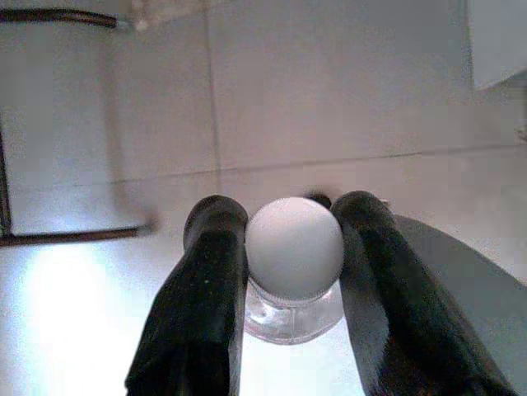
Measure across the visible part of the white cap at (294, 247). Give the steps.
True size: about 2.7 cm
Edges: (294, 197), (294, 299)
Size in pixels = 299 - 197 = 102 px
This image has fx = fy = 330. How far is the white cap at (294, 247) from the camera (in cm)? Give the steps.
Distance = focal length * true size / size in pixels = 330 * 2.7 / 102 = 8.7 cm
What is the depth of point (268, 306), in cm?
10.5
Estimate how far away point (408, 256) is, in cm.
6.8
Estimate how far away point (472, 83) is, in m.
0.60
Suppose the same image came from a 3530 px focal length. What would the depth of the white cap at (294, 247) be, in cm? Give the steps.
Distance = focal length * true size / size in pixels = 3530 * 2.7 / 102 = 93.4 cm
